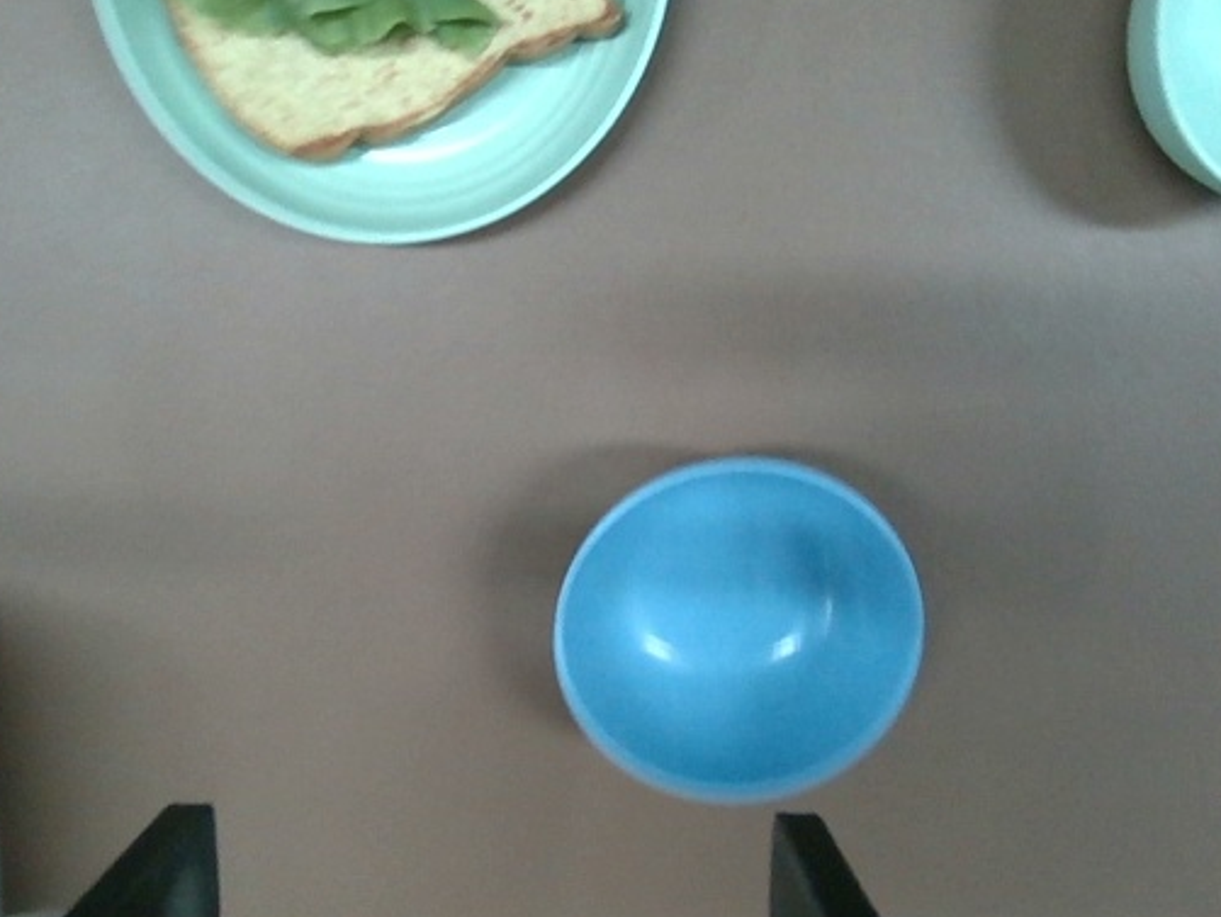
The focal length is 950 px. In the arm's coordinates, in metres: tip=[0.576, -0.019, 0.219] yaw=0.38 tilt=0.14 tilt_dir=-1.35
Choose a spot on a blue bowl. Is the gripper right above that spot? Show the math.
Blue bowl: pixel (738, 631)
Where the gripper would land: (542, 525)
Offset right in the image ≈ 0.082 m
Offset up in the image ≈ -0.045 m
Image right, in the arm's axes = (cos(yaw), sin(yaw)) = (cos(0.38), sin(0.38)) = (0.929, 0.371)
Image up, in the arm's axes = (-sin(yaw), cos(yaw)) = (-0.371, 0.929)
Move = offset right × image right + offset up × image up = 0.082 × (0.929, 0.371) + (-0.045) × (-0.371, 0.929) = (0.093, -0.011) m
New position = tip + move = (0.576, -0.019) + (0.093, -0.011) = (0.669, -0.030) m
Length of the move = √(0.093² + (-0.011)²) = 0.094 m
Lined up (within 0.02 m)? 0.094 ≥ 0.02, so no
